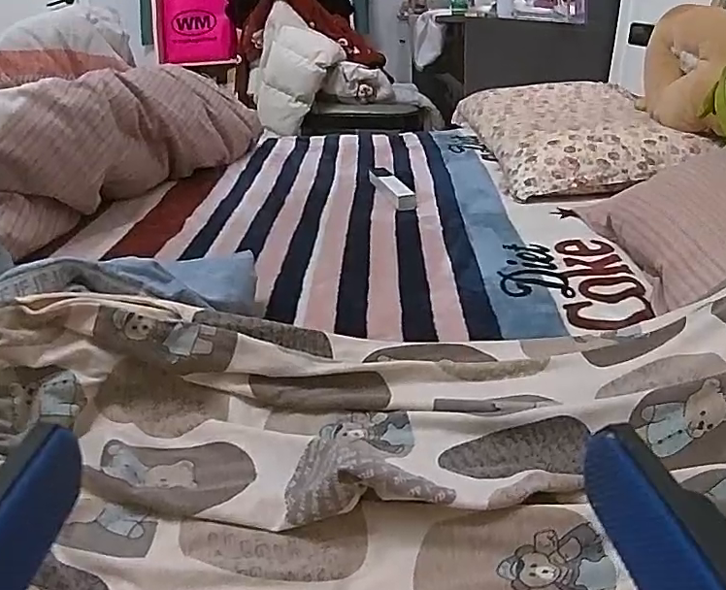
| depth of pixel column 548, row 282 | 64.8 centimeters |
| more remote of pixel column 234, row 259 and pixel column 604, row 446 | pixel column 234, row 259 |
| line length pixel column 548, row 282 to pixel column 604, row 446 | 56.3 centimeters |
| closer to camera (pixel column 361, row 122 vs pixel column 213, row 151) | pixel column 213, row 151 |
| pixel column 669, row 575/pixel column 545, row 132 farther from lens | pixel column 545, row 132 |
